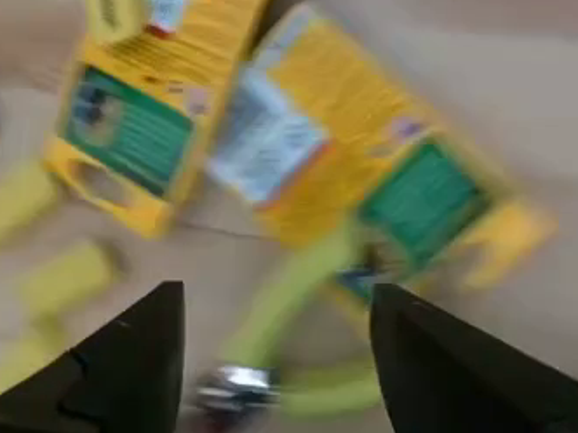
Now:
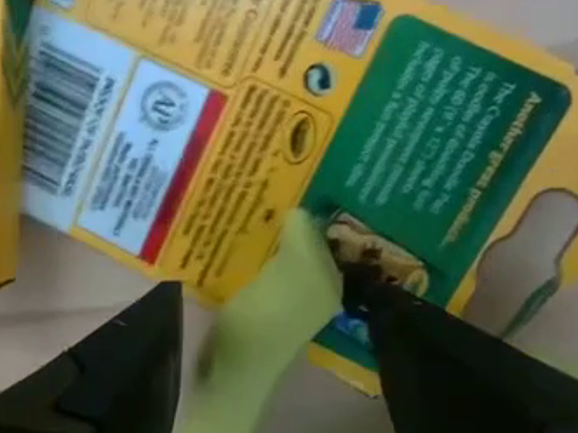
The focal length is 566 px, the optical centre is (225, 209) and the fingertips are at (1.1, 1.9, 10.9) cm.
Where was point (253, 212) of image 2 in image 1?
[326, 205]
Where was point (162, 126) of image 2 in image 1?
[290, 146]
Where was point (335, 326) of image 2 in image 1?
[351, 278]
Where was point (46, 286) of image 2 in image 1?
[195, 209]
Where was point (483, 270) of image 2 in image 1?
[435, 271]
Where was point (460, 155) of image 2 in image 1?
[438, 209]
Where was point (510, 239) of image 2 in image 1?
[451, 258]
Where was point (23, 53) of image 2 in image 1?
[234, 87]
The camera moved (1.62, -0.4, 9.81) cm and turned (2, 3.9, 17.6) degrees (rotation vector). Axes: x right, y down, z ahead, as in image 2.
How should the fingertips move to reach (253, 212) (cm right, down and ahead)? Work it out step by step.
In image 1: (326, 205)
Lens distortion: small
With the camera's turn undone = (326, 205) rotated by (-2, -3.9, -17.6) degrees = (284, 200)
Parallax in x = 284 - 253 = 31 px
Pixels from centre = 284 - 225 = 59 px
Depth = (focal length * move right - pixels from centre * move ahead) / parallax = (566 * 1.62 - 59 * 9.81) / 31 = (916.92 - 578.79) / 31 = 338.13 / 31 = 10.9 cm
Right of the camera = (x - centre x) * depth / focal length = (253 - 225) * 10.9 / 566 = 0.5 cm
Down from the camera = (y - centre y) * depth / focal length = (212 - 209) * 10.9 / 566 = 0.1 cm
Offset = (right, down, depth) - fingertips = (0.5, 0.1, 10.9) - (1.1, 1.9, 10.9) = (-0.6, -1.8, 0.0) cm
Is that point where the fingertips would close? maybe
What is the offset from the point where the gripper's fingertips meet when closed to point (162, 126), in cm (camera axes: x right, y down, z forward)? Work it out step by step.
In image 1: (290, 146)
Lens distortion: small
With the camera's turn undone = (290, 146) rotated by (-2, -3.9, -17.6) degrees = (233, 155)
Parallax in x = 233 - 162 = 71 px
Pixels from centre = 233 - 225 = 8 px
Depth = (focal length * move right - pixels from centre * move ahead) / parallax = (566 * 1.62 - 8 * 9.81) / 71 = (916.92 - 78.48) / 71 = 838.44 / 71 = 11.8 cm
Right of the camera = (x - centre x) * depth / focal length = (162 - 225) * 11.8 / 566 = -1.3 cm
Down from the camera = (y - centre y) * depth / focal length = (126 - 209) * 11.8 / 566 = -1.7 cm
Offset = (right, down, depth) - fingertips = (-1.3, -1.7, 11.8) - (1.1, 1.9, 10.9) = (-2.4, -3.6, 0.9) cm
Is that point where the fingertips would close? no
